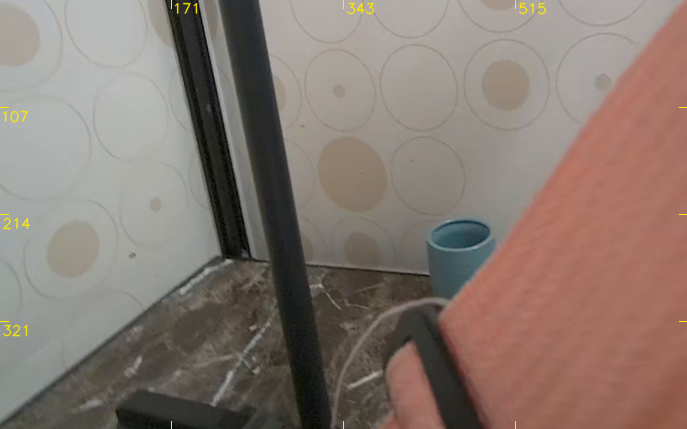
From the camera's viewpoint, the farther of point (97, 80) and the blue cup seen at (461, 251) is point (97, 80).
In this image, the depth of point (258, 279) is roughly 72.1 cm.
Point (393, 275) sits 66.2 cm from the camera.
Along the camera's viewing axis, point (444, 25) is 58.5 cm out.
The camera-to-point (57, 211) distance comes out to 64.7 cm.
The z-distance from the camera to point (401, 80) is 64.2 cm.
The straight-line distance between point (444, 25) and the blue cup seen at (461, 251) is 25.2 cm.
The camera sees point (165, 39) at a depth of 73.0 cm.
